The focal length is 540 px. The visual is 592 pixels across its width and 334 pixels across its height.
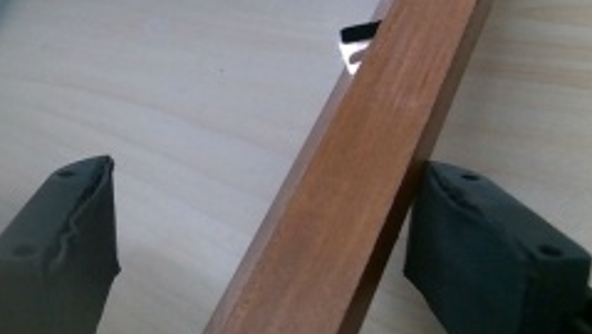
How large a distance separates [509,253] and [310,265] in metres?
0.026

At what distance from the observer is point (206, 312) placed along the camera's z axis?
0.426 ft

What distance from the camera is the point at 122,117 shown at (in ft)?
0.610

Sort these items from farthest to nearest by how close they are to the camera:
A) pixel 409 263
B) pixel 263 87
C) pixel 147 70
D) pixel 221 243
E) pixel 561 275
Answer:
pixel 147 70, pixel 263 87, pixel 221 243, pixel 409 263, pixel 561 275

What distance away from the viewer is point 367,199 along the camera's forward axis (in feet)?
0.274

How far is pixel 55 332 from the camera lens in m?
0.069

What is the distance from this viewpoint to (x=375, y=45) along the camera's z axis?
10.2 centimetres

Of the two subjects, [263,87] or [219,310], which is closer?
[219,310]

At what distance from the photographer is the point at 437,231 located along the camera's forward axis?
0.289 feet

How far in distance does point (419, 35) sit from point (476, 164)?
0.047m

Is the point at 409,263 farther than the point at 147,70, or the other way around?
the point at 147,70

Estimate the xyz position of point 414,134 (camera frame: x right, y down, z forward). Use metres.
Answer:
(0.018, -0.005, 0.088)

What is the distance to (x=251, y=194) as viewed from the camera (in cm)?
15.2

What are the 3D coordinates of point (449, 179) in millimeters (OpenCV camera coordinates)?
(23, 2, 87)

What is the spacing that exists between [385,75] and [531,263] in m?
0.041

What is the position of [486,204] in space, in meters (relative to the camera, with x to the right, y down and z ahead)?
(0.027, 0.005, 0.081)

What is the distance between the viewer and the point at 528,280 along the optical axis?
0.231ft

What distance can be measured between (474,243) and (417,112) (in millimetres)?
23

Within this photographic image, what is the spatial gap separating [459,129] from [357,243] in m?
0.071

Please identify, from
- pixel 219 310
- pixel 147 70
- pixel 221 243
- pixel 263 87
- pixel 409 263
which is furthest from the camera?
pixel 147 70

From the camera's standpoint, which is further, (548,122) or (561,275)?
(548,122)

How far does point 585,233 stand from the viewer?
0.120 meters
